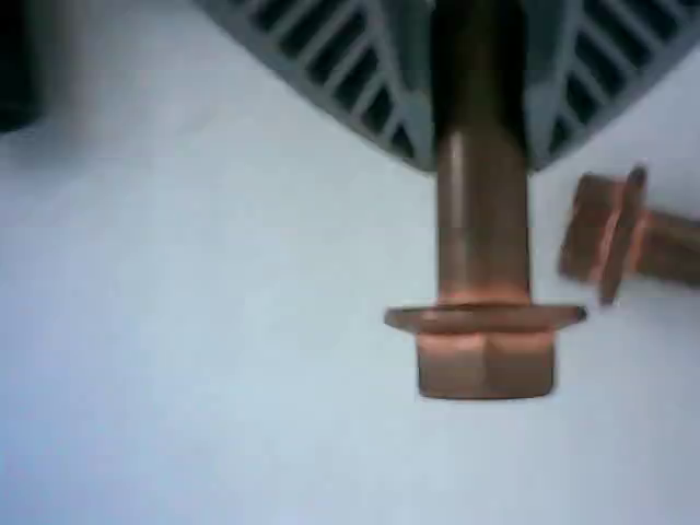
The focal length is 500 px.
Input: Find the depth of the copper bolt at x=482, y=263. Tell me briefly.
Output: Close to 7.2 cm.
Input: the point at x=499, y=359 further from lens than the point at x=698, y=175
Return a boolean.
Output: false
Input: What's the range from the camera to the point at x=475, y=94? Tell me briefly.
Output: Estimated at 7.5 cm.
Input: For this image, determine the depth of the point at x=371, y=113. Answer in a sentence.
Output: I'd estimate 7.9 cm.
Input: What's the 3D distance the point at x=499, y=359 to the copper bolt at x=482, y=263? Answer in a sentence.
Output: My estimate is 1.4 cm.
